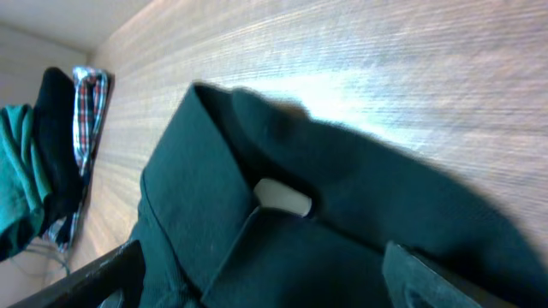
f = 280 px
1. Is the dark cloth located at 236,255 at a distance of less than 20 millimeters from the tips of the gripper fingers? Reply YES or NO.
NO
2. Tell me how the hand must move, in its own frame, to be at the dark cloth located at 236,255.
left 16 millimeters, then down 24 millimeters, then forward 24 millimeters
